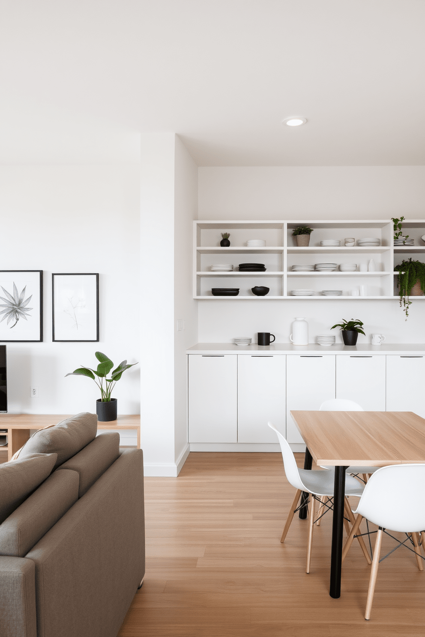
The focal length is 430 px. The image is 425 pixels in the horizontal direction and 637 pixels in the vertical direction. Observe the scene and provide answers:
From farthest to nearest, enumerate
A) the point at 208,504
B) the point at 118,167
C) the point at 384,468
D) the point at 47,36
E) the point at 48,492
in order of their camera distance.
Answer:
the point at 118,167
the point at 208,504
the point at 47,36
the point at 384,468
the point at 48,492

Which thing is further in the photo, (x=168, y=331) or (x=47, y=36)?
(x=168, y=331)

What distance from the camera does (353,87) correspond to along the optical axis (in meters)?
2.80

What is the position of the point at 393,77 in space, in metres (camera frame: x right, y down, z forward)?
(1.13, -1.50, 2.67)

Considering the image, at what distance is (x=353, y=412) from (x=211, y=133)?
246cm

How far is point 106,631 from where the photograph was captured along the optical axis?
158 cm

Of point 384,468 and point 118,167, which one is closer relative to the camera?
point 384,468

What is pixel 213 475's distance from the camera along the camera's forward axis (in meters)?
3.55

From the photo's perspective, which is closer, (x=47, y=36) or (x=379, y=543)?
(x=379, y=543)

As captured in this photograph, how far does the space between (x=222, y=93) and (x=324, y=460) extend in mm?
2383

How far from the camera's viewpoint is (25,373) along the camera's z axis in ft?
14.4

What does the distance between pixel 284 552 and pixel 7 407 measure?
3.00 m

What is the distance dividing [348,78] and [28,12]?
184 centimetres

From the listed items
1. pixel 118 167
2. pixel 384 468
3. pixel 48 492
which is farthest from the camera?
pixel 118 167

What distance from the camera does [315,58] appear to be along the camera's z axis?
246cm

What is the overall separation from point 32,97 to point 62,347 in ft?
7.65

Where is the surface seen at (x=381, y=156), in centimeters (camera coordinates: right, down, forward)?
(165, -159, 420)

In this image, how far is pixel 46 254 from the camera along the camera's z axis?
438cm

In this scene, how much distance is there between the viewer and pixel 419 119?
3.33m

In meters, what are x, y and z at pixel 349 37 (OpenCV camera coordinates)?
(0.72, -1.48, 2.26)

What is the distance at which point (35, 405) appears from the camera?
439 cm

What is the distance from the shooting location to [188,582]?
2156 mm

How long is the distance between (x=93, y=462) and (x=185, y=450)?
2353mm
